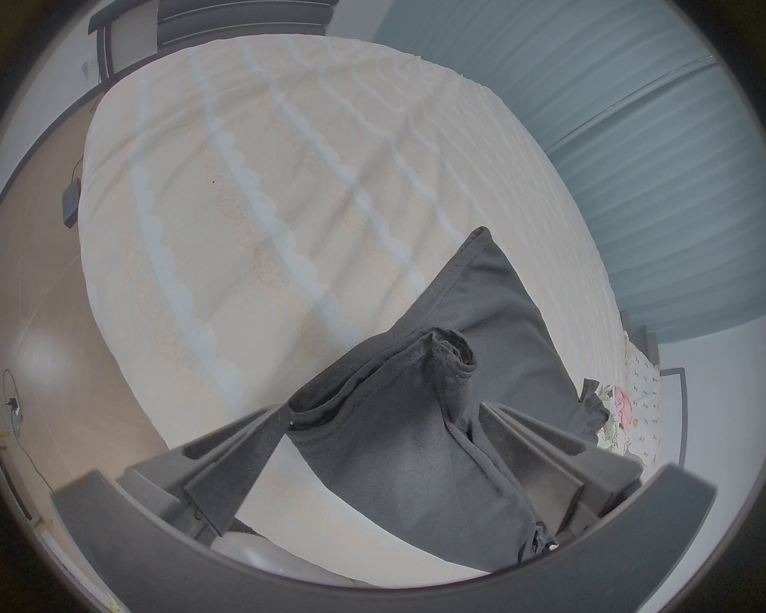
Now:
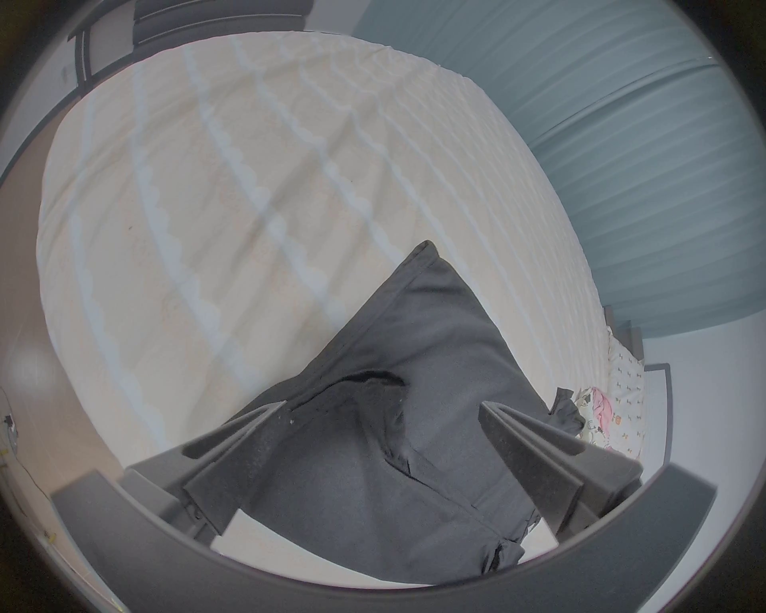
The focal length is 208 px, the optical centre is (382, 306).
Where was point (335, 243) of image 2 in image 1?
[411, 220]
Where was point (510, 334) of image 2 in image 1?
[546, 319]
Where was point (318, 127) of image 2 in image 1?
[383, 123]
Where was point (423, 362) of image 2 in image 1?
[486, 331]
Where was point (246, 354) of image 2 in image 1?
[340, 309]
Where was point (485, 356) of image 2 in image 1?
[530, 333]
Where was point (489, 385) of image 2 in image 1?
[534, 361]
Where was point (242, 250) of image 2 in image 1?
[335, 215]
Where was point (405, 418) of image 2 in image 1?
[473, 381]
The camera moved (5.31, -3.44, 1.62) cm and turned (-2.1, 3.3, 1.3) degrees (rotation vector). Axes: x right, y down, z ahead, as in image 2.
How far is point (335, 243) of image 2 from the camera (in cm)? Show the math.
Same point in image 1: (411, 220)
Lens distortion: small
Without the rotation = (411, 220) rotated by (2.1, -3.3, -1.3) degrees = (397, 211)
Disparity in x = 397 - 335 = 62 px
Pixels from centre = 397 - 382 = 15 px
Depth = (focal length × move right - pixels from centre × move ahead) / disparity = (208 × 5.31 - 15 × 1.62) / 62 = (1104.48 - 24.3) / 62 = 1080.18 / 62 = 17.4 cm
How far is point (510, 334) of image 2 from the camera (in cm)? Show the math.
Same point in image 1: (546, 319)
Lens distortion: too large to triangulate
Depth by eye ≈ 26.2 cm
